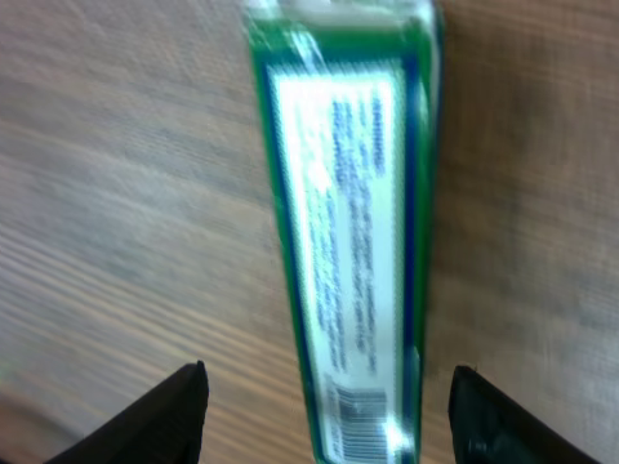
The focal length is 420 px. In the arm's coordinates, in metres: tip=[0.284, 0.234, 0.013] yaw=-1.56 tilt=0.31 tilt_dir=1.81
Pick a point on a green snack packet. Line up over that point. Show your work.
Green snack packet: pixel (347, 57)
Spot straight below the gripper: (326, 384)
Offset right in the picture ≈ 0.004 m
Offset up in the picture ≈ 0.069 m
Picture right, in the arm's axes = (cos(yaw), sin(yaw)) = (cos(-1.56), sin(-1.56)) = (0.011, -1.000)
Picture up, in the arm's axes = (-sin(yaw), cos(yaw)) = (1.000, 0.011)
Move = offset right × picture right + offset up × picture up = 0.004 × (0.011, -1.000) + 0.069 × (1.000, 0.011) = (0.069, -0.003) m
Target = tip + move = (0.284, 0.234) + (0.069, -0.003) = (0.353, 0.231) m
Distance to move = √(0.069² + (-0.003)²) = 0.069 m
Lined up already (within 0.02 m)? 0.069 ≥ 0.02, so no
